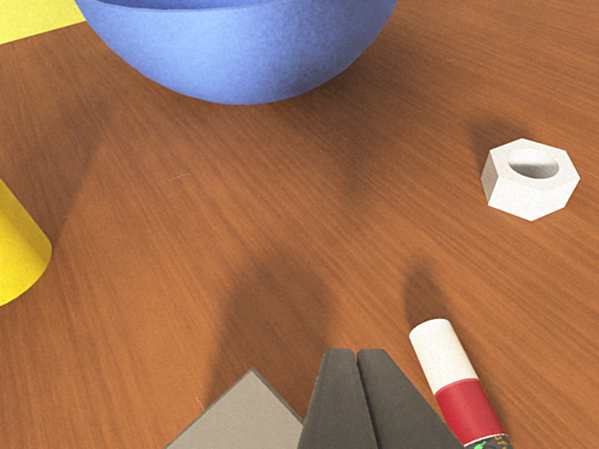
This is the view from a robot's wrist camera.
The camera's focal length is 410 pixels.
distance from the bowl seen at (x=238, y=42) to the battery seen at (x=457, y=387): 6 inches.
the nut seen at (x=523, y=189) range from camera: 7 inches.
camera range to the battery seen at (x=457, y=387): 5 inches.
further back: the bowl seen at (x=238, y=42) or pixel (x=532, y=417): The bowl seen at (x=238, y=42).
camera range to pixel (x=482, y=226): 7 inches.
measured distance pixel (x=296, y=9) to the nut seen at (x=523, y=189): 5 inches.
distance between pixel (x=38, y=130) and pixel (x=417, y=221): 9 inches.
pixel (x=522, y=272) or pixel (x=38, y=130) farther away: Pixel (x=38, y=130).
